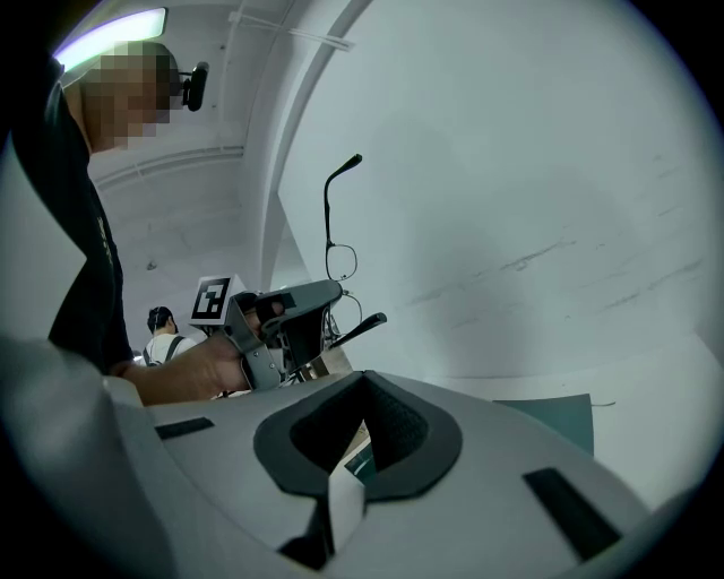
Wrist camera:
Find which of the surface at (346, 302) and the surface at (444, 182) lies farther from the camera.
=> Looks like the surface at (346, 302).
what's the real distance the surface at (444, 274) to the surface at (328, 146)
=> My estimate is 26.9 inches.
The surface at (444, 274) closer than the surface at (393, 245)?
=> yes
Please report the distance between the lens and the surface at (328, 146).
=> 23.2 inches or so.
